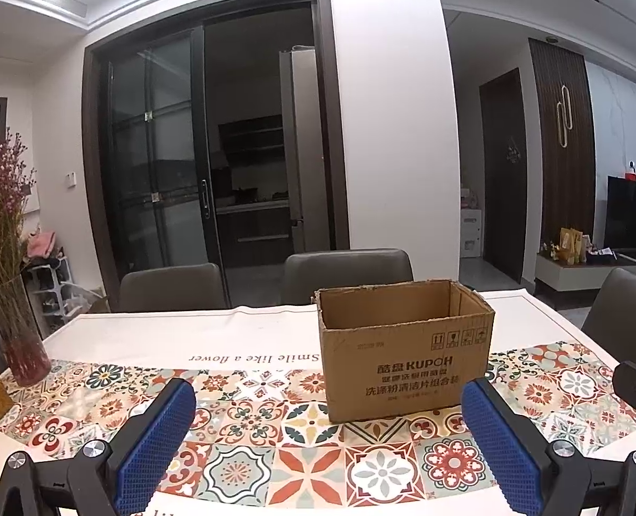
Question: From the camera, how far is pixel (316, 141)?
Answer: approx. 1.64 meters

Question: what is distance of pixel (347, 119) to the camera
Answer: approx. 1.48 meters

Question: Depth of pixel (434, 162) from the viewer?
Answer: approx. 1.51 meters

